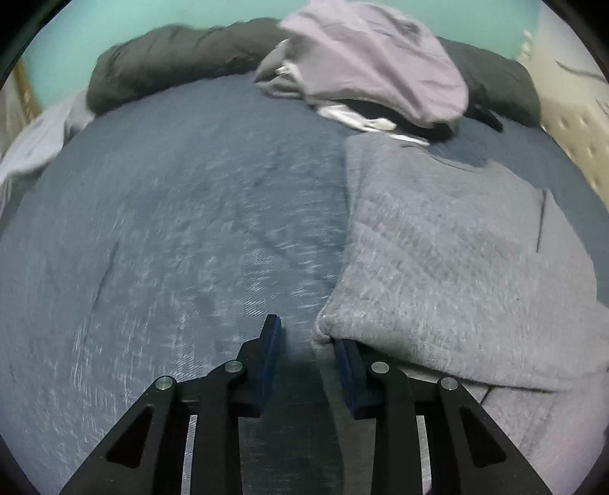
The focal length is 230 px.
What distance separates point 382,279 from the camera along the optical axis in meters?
0.137

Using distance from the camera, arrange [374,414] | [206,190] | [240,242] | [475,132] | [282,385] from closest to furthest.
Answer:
[374,414], [282,385], [240,242], [206,190], [475,132]

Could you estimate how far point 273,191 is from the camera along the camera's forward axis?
0.211 metres

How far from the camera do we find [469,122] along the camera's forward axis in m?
0.417

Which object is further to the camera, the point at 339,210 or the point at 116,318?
the point at 339,210

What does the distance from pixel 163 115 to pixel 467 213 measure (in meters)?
0.544

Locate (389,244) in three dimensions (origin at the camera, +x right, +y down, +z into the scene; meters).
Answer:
(0.056, -0.009, 0.151)

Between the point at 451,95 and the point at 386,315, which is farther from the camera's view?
the point at 451,95

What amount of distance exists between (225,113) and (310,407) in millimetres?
425

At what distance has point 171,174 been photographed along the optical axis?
0.764ft

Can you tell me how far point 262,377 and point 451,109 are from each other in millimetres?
440

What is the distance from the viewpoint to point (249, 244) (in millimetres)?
176

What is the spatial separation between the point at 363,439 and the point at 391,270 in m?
0.105

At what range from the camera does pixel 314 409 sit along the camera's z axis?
11.5cm

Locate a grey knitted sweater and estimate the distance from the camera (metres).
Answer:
[449, 259], 0.156 metres

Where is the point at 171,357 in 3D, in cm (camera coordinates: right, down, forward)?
(-8.6, 6.4, 12.3)

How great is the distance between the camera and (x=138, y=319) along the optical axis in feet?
0.444

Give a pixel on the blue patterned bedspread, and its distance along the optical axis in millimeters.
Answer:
(182,236), 180 millimeters

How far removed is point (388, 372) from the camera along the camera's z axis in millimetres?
74

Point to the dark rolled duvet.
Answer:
(171, 57)
